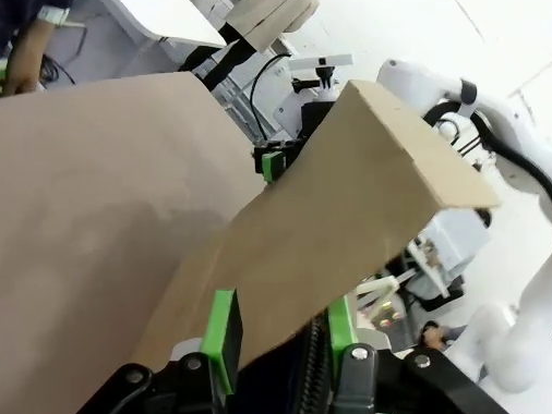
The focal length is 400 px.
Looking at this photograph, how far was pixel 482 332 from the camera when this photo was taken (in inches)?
29.08

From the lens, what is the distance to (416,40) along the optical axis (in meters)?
3.587

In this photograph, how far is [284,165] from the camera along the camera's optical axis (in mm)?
392

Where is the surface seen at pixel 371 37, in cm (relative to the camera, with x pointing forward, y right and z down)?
(366.4, 96.3, -170.8)

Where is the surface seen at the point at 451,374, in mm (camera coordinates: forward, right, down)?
(94, 48, 46)

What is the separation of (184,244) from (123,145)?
0.144 metres

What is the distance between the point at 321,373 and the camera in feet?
1.059

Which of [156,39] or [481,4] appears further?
[481,4]

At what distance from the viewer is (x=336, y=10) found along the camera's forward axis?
3611 millimetres

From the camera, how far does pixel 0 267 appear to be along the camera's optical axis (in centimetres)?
23.9

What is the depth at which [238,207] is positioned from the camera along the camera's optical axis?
621 millimetres

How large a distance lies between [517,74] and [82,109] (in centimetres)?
430.6

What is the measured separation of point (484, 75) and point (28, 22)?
4.176 meters

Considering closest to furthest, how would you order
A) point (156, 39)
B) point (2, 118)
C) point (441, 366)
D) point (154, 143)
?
point (441, 366), point (2, 118), point (154, 143), point (156, 39)

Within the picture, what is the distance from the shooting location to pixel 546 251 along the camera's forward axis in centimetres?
316.1

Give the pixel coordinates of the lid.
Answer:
(345,204)

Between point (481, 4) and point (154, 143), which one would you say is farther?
point (481, 4)

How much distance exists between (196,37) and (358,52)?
3.154 m

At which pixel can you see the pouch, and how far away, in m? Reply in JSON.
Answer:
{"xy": [273, 401], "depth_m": 0.280}
